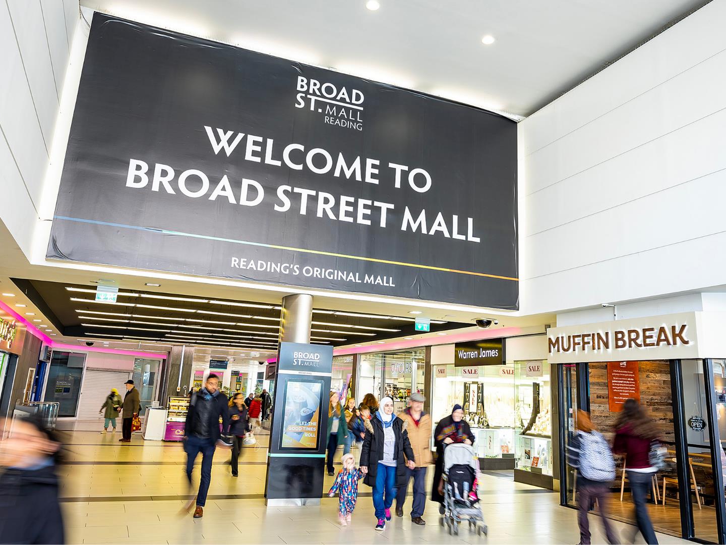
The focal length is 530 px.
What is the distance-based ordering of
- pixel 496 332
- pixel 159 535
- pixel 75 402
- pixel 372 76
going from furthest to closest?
1. pixel 75 402
2. pixel 496 332
3. pixel 372 76
4. pixel 159 535

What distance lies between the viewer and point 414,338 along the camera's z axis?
50.3ft

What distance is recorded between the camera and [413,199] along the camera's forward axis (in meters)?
8.91

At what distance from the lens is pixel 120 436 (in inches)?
676

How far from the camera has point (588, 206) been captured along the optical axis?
8358 millimetres

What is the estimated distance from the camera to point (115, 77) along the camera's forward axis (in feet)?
24.9

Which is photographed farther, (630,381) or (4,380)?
(4,380)

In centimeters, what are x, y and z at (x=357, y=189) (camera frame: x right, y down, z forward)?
(-9, -132, 857)

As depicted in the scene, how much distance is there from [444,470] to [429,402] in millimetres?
8370

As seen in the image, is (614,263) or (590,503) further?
(614,263)

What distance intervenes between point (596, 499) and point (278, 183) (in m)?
5.92

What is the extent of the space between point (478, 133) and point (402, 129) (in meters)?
1.59

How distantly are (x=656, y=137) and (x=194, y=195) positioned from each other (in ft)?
21.7

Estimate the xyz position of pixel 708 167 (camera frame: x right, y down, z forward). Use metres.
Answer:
(4.46, -1.35, 6.66)

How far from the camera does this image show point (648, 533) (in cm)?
510

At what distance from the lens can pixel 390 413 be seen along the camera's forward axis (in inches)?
268

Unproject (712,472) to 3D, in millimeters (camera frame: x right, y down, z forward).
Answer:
(4374, 2493, 6465)

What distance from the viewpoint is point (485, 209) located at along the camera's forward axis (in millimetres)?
9432

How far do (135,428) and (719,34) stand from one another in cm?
1941

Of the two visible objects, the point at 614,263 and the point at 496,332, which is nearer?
the point at 614,263

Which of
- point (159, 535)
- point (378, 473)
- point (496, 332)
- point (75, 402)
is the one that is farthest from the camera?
point (75, 402)

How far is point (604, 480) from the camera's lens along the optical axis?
5.35 m

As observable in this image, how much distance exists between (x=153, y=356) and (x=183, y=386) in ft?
19.9
